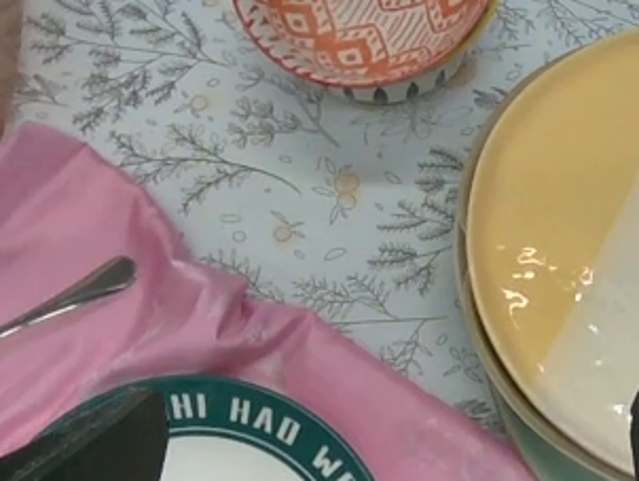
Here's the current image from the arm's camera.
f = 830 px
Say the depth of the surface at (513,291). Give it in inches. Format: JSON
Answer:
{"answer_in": 12.7}
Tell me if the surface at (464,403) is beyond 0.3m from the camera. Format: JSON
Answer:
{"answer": true}
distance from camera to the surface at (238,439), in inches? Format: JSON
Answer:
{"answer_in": 15.3}
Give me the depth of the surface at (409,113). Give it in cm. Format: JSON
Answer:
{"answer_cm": 44.7}
